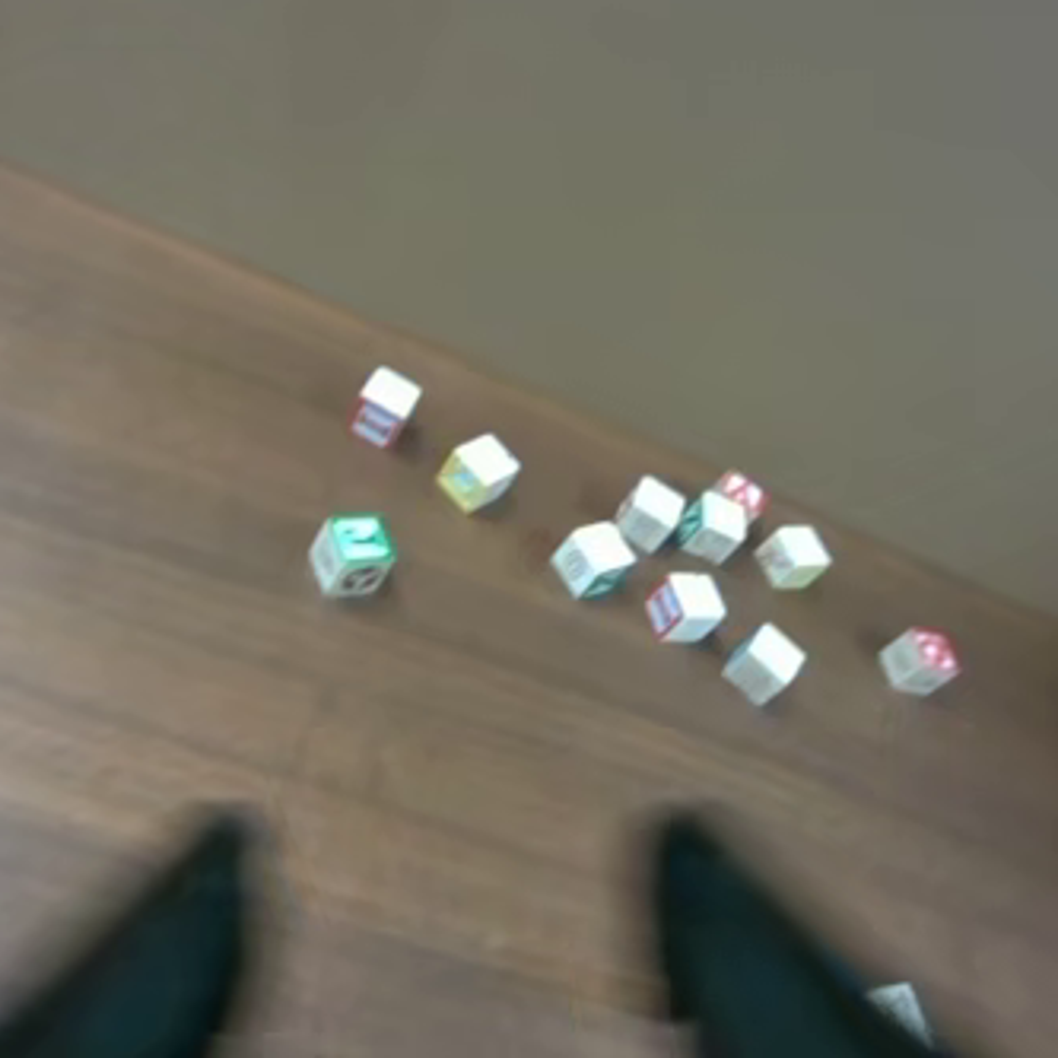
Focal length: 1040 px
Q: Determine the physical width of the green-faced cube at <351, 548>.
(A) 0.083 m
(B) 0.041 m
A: B
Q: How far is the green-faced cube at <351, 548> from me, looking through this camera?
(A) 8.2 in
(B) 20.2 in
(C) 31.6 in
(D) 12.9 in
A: B
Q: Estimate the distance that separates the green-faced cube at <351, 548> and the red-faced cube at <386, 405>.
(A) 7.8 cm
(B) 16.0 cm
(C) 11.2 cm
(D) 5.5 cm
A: C
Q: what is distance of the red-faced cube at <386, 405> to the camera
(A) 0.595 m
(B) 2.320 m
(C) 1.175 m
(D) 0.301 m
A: A
